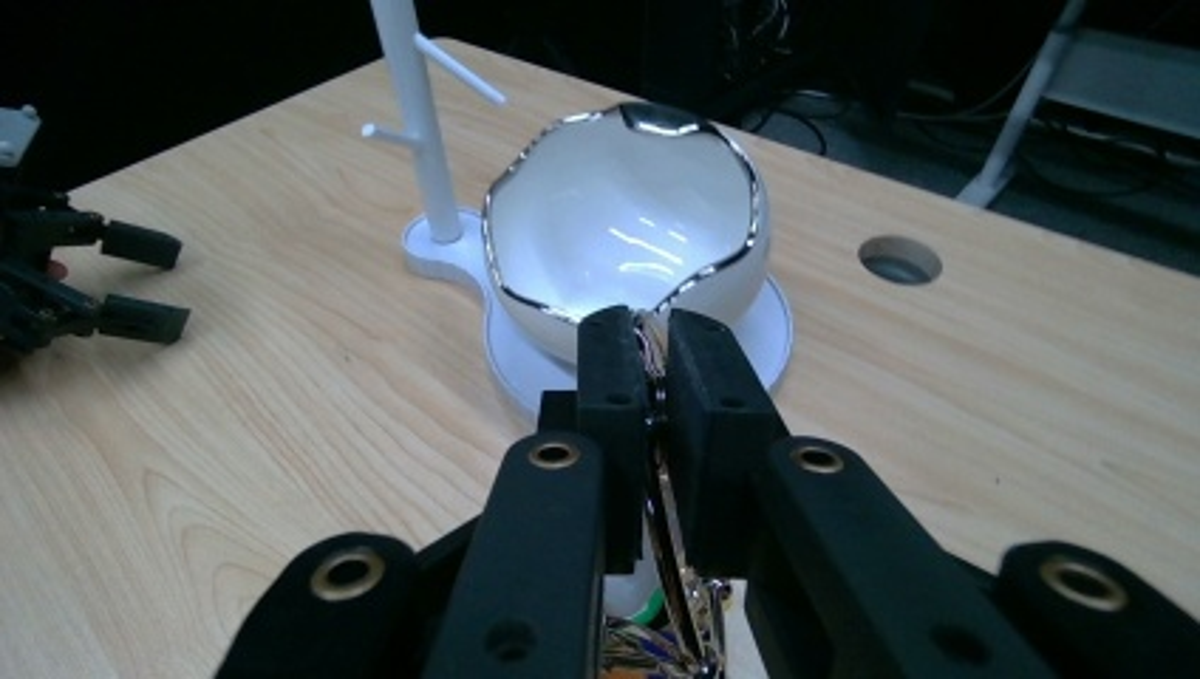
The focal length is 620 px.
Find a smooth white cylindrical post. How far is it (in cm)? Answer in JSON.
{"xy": [397, 49], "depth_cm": 31.0}
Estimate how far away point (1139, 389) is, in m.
0.308
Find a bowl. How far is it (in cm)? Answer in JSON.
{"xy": [626, 222], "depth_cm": 34.6}
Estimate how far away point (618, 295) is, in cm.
31.8
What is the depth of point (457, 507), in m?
0.280
